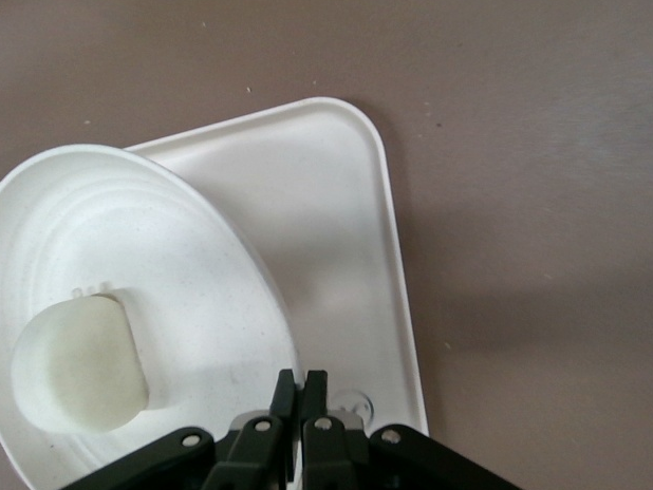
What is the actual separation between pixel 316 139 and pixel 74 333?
14.9 cm

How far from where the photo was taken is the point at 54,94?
0.27 meters

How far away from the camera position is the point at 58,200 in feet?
0.64

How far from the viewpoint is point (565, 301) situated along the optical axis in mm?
190

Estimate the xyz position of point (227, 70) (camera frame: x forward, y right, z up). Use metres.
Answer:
(0.228, -0.055, 0.098)

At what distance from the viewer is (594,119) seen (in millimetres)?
179

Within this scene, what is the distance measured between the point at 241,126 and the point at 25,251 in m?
0.13

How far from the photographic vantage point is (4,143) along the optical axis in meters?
0.28

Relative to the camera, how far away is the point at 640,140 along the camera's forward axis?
0.573 feet

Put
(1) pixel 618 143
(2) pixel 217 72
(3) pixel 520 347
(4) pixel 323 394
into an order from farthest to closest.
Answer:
(2) pixel 217 72
(3) pixel 520 347
(1) pixel 618 143
(4) pixel 323 394

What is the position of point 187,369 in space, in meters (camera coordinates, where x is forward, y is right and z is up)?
(0.208, -0.071, -0.063)

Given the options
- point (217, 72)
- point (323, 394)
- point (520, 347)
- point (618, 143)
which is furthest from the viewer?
point (217, 72)

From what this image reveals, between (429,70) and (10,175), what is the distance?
198 mm

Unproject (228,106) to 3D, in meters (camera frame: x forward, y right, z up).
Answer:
(0.230, -0.055, 0.079)

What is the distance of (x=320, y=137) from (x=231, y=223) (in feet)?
0.27

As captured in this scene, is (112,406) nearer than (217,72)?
Yes

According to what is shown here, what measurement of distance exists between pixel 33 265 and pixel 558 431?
0.910 feet

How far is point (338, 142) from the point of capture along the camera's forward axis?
0.691ft

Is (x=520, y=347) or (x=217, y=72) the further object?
(x=217, y=72)

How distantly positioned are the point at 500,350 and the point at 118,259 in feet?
0.64

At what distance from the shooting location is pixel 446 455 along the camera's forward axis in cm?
10.0

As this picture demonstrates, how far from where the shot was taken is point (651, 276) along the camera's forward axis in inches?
7.05
